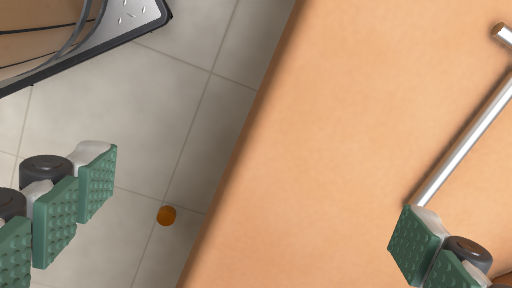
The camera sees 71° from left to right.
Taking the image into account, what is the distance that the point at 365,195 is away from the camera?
0.284 meters

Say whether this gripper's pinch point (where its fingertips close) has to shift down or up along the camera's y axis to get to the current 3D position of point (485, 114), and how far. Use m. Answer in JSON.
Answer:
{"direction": "up", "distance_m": 0.043}

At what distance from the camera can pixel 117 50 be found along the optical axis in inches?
36.77

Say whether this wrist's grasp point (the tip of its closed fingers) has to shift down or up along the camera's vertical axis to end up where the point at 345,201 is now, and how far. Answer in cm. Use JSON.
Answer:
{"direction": "down", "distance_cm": 2.3}

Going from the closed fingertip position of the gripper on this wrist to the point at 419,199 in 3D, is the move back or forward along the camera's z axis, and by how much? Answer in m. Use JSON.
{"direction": "forward", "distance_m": 0.129}

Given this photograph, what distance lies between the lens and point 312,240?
0.970ft

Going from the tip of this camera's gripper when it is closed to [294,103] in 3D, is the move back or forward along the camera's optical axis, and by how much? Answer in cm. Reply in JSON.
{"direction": "forward", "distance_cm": 10.5}

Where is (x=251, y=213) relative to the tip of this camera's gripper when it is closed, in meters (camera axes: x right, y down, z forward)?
(-0.005, 0.032, 0.134)

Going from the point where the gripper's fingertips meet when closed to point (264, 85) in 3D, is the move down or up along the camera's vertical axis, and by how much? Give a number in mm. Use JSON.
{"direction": "up", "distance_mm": 65}

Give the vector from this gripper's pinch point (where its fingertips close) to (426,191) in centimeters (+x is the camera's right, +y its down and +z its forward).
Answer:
(12.8, 1.4, 12.7)

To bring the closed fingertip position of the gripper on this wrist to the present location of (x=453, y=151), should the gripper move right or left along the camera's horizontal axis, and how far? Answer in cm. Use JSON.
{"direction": "right", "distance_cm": 14.5}

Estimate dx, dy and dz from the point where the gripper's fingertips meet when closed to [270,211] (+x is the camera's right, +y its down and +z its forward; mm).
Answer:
(10, 31, 135)

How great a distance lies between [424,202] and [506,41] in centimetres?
12.5

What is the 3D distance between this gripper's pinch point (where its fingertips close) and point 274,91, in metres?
0.120

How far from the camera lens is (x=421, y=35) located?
24.3 centimetres

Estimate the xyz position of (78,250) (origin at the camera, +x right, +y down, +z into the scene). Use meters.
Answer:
(-0.557, 0.334, 1.136)

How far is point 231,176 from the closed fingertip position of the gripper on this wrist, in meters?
0.130

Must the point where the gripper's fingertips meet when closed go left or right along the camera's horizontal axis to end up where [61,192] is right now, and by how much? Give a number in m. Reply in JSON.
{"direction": "left", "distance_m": 0.056}
